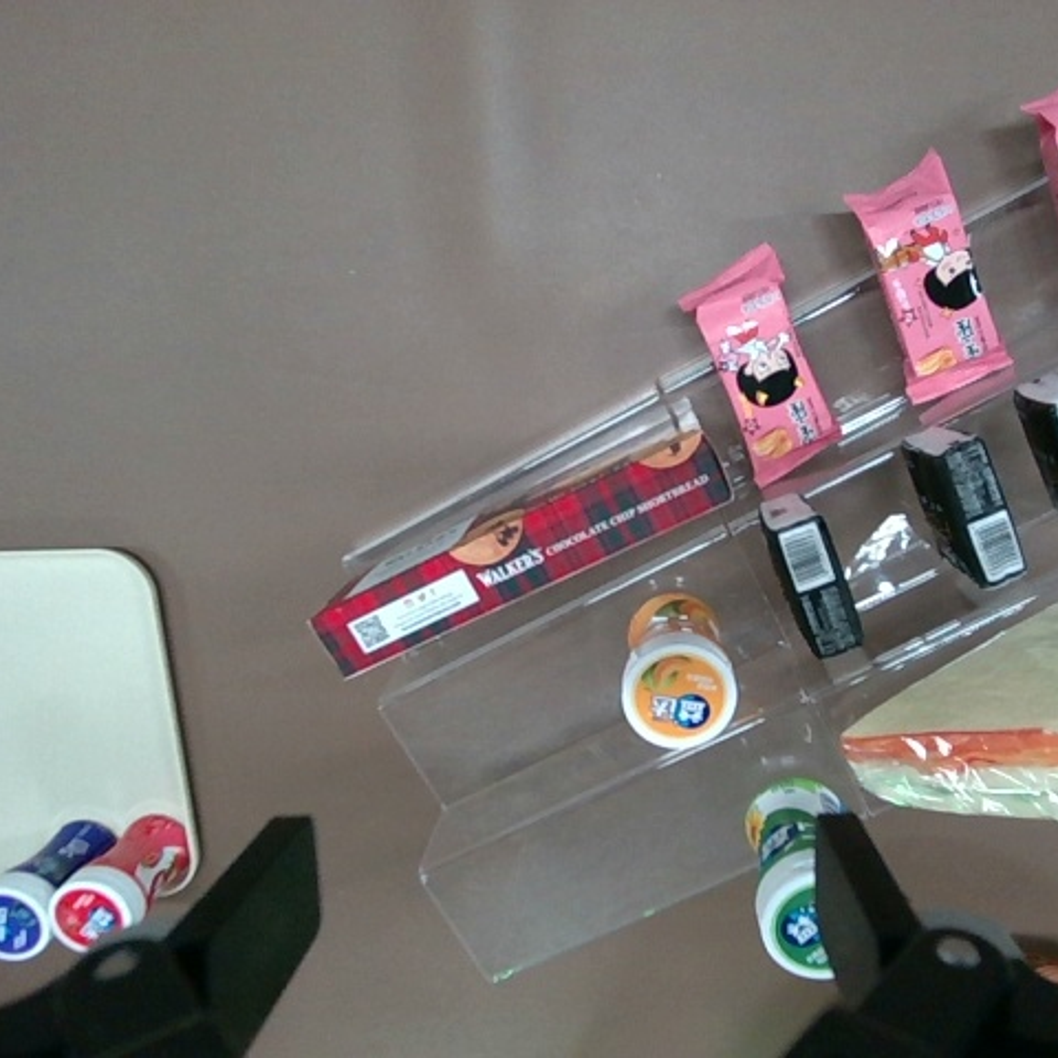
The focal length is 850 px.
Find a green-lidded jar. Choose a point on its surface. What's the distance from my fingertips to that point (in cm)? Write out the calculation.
Where the fingertips would meet: at (573, 822), depth ≈ 15.5 cm
Green-lidded jar: at (794, 915), depth ≈ 36.0 cm
Ahead = object depth - fingertip depth = 36.0 - 15.5 = 20.5 cm
Right of the fingertips ≈ 8.1 cm
Down from the fingertips ≈ 11.1 cm
Straight-line distance = √(ahead² + right² + down²) = √(20.5² + 8.1² + 11.1²) = 24.7 cm
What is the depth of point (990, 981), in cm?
8.9
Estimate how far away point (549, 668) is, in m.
0.57
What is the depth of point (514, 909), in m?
0.46
